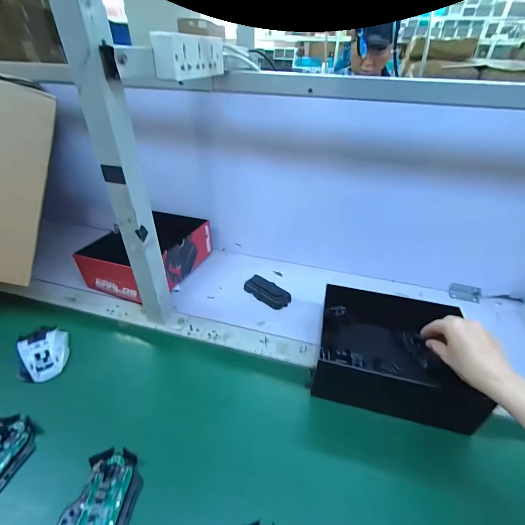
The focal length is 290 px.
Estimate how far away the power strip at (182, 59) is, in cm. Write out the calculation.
Edges: (153, 56), (223, 56)
True size ≈ 10.1 cm
Size in the image = 223 - 153 = 70 px
Distance = focal length · true size / size in the image = 290 · 10.1 / 70 = 41.8 cm
